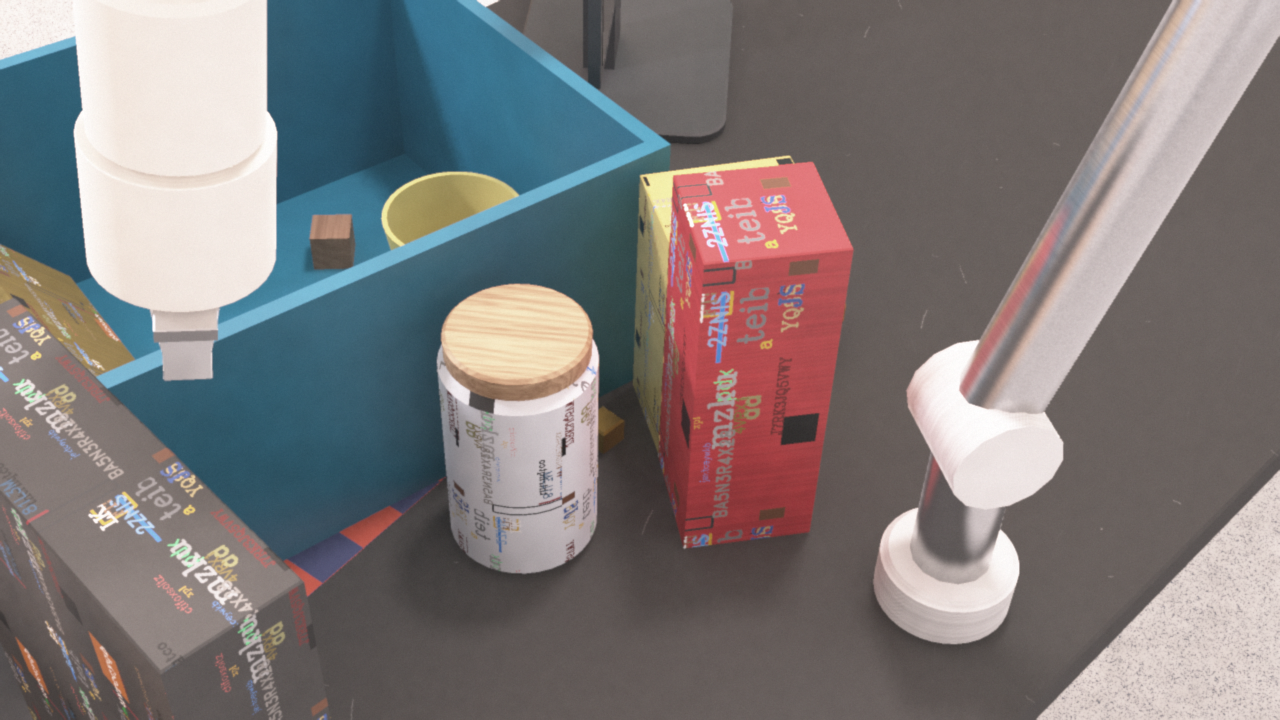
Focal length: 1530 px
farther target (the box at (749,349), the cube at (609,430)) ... the cube
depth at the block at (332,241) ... 101.4 cm
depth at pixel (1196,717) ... 163.1 cm
